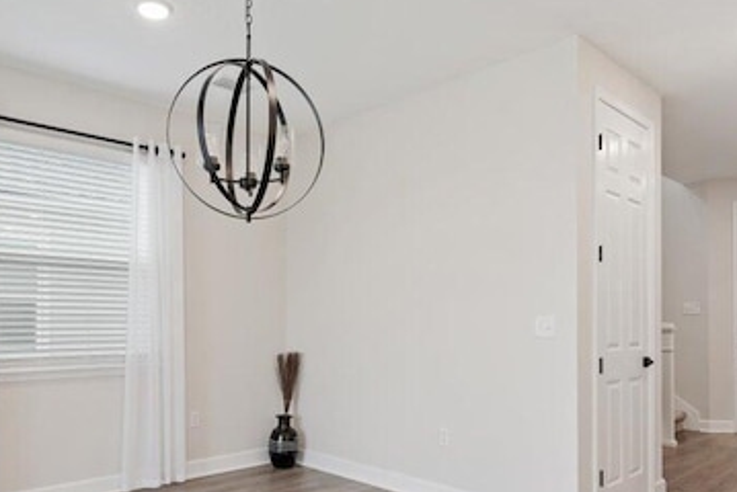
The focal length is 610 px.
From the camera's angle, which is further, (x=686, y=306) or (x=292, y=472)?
(x=686, y=306)

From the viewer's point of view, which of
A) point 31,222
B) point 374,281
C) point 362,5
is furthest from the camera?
point 374,281

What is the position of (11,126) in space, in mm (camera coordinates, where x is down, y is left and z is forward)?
(-762, 2294, 3853)

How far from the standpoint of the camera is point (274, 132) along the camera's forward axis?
2.39m

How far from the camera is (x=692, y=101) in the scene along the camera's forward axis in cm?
474

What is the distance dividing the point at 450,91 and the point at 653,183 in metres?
1.54

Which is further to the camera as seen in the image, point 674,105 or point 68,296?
point 674,105

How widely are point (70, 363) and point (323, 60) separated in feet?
8.54

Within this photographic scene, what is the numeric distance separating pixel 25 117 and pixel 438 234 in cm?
283

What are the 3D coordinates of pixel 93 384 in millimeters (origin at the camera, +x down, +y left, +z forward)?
(968, 1928, 4068)

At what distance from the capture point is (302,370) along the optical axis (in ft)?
16.9

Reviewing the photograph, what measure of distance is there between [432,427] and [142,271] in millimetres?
2334

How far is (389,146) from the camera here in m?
4.66

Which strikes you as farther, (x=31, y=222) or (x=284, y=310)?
(x=284, y=310)

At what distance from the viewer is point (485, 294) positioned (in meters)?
3.95

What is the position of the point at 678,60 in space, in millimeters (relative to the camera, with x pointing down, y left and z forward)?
(-1105, -1862, 4022)

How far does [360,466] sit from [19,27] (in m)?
3.64

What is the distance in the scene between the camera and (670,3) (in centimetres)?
333

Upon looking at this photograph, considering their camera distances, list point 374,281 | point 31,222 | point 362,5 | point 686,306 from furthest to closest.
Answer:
1. point 686,306
2. point 374,281
3. point 31,222
4. point 362,5

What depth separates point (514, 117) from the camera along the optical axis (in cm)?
390

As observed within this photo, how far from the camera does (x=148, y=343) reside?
14.1 ft

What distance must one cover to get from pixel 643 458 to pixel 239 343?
10.1 feet

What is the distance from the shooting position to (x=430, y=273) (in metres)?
4.28
